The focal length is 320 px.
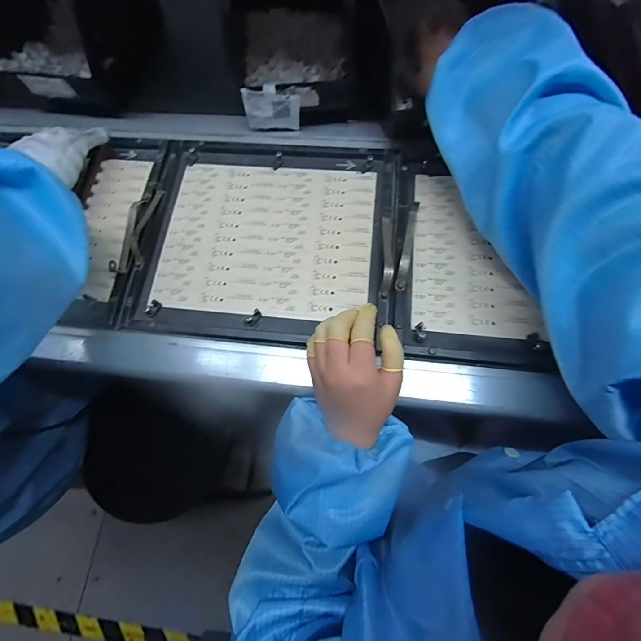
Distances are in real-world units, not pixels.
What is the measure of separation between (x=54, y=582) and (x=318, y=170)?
1434 millimetres

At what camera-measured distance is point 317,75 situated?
1.342 ft

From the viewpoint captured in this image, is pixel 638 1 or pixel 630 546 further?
pixel 638 1

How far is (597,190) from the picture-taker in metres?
0.239

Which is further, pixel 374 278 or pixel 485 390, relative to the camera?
pixel 374 278

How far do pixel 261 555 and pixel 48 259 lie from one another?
34.1 centimetres

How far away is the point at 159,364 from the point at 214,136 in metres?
0.320

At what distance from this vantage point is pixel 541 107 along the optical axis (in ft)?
0.890

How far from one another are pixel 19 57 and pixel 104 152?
15.8 centimetres

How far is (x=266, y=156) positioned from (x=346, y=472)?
0.402 meters

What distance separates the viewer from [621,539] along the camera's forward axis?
0.173 metres

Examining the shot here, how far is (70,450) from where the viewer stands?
23.63 inches

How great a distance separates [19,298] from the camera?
24.6cm

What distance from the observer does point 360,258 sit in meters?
0.385

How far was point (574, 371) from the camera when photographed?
26.7 cm

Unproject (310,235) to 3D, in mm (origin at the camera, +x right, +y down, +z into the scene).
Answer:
(-13, -106, 395)

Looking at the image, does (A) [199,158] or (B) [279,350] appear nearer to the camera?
(B) [279,350]

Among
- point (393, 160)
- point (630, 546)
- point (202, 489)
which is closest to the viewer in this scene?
point (630, 546)

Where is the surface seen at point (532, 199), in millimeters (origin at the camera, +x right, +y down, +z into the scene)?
(187, -107, 281)

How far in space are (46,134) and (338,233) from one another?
0.367 metres

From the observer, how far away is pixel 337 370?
276mm

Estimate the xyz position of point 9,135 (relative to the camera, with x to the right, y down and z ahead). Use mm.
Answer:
(-457, -272, 467)

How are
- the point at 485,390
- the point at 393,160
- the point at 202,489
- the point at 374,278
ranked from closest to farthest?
the point at 485,390 → the point at 374,278 → the point at 393,160 → the point at 202,489
